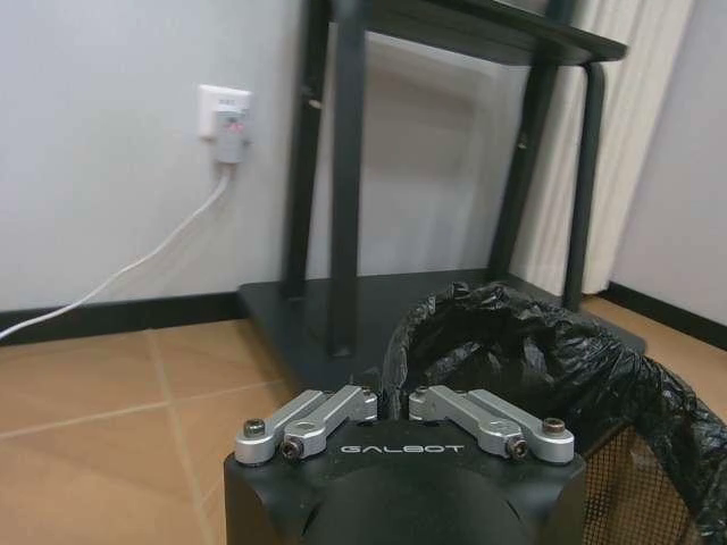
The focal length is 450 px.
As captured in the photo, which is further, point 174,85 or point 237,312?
point 237,312

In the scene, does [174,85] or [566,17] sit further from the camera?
[566,17]

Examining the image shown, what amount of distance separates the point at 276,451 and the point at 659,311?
4.444ft

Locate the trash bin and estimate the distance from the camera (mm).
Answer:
(568, 363), 266 mm

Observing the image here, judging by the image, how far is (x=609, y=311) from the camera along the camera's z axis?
1.246 metres

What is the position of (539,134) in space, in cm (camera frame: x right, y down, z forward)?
(37.1, -31.1, 94.7)

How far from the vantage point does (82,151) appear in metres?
0.678

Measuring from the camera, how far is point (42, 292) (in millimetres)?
718

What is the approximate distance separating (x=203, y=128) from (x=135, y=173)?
13.2 cm

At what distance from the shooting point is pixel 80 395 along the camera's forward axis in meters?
0.633

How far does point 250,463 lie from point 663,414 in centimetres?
23.9

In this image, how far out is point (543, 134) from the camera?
1.010 metres

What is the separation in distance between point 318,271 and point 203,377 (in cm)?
34.8

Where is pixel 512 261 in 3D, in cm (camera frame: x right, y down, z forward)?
(37.5, -4.7, 113.4)

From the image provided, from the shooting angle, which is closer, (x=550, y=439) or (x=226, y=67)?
(x=550, y=439)

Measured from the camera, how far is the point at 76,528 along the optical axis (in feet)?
1.475

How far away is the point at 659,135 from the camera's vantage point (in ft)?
3.844

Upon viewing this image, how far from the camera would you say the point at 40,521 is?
45.2 centimetres
